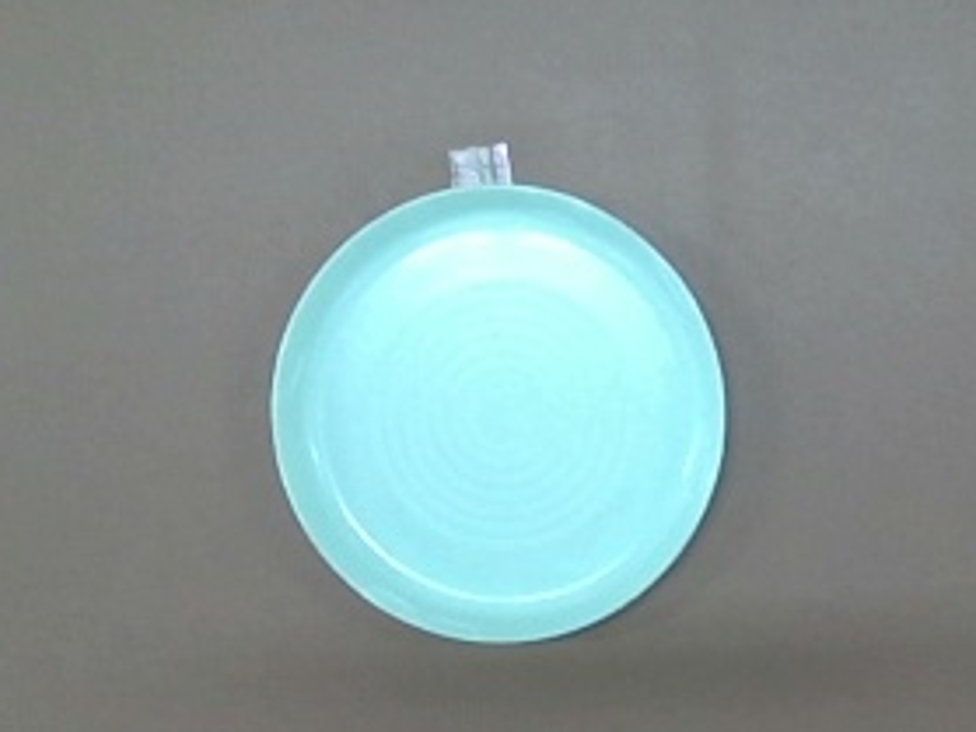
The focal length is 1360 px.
| estimated width of the green plate at <501, 415> | 18.6cm |
| camera range to the green plate at <501, 415> | 56.3cm |
